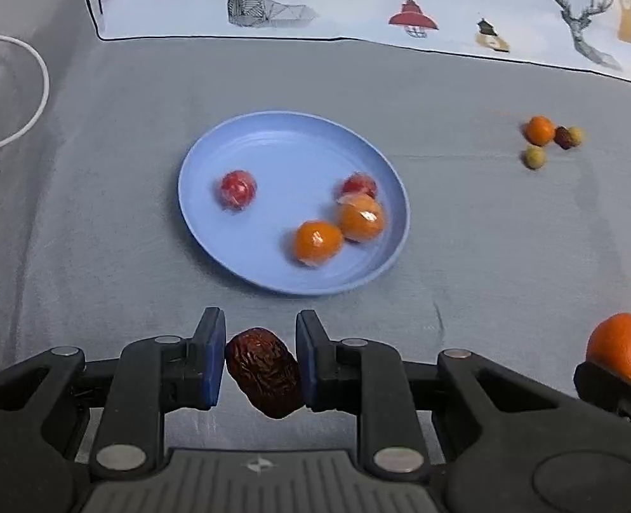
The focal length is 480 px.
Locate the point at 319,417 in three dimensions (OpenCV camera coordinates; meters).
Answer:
(0.005, 0.112, 0.316)

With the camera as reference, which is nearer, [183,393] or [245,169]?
[183,393]

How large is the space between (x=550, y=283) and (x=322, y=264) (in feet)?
0.737

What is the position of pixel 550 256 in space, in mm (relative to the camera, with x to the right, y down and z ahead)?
(235, 5, 431)

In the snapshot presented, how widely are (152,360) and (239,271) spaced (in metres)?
0.247

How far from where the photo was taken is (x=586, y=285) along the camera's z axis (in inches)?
16.45

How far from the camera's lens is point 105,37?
19.40 inches

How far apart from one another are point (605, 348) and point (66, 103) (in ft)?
1.555

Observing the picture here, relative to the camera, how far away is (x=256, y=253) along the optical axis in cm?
37.0

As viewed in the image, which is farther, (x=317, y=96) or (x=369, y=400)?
(x=317, y=96)

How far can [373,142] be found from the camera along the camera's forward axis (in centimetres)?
47.4

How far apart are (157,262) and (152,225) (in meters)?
0.037

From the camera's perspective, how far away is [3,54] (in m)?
0.262

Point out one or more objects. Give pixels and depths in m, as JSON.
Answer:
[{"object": "blue plate", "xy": [212, 163], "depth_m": 0.402}, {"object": "wrinkly brown date", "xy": [265, 371], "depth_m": 0.127}, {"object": "grey-sheeted bed", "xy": [24, 226], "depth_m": 0.308}]

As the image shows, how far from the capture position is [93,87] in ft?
1.455

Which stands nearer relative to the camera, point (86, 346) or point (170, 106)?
point (86, 346)

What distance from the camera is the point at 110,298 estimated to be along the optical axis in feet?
1.075

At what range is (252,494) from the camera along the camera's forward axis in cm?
5.6
